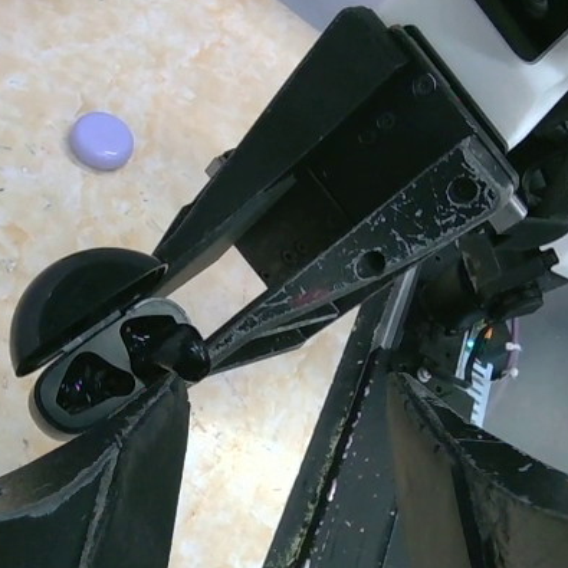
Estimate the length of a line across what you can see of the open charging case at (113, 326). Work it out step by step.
Physical size ≈ 4.6 cm
Endpoints: (15, 370), (172, 301)
Size in the image = √((172 - 15)² + (370 - 301)²) = 171 px
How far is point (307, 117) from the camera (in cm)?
16.0
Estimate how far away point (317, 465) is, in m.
0.456
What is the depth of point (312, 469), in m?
0.452
